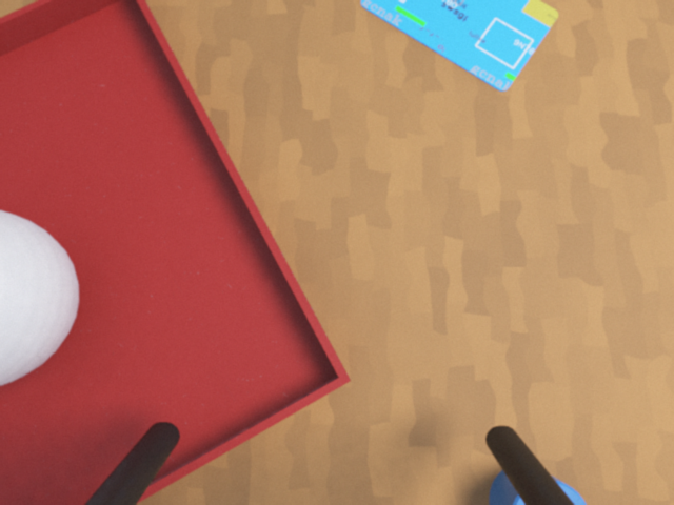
What is the lateral distance, with direction, from the gripper tips to the tray at (139, 261)?
Answer:
3.4 inches left.
How far should the hand move laterally to line up with the card at (473, 32)?
Answer:
2.7 inches right.
How far are the fingers' ends from the surface at (569, 451)?
Answer:
4.1 inches.
how much do we shift the wrist sideways to center the fingers on the surface at (66, 339)
Answer:
4.5 inches left.
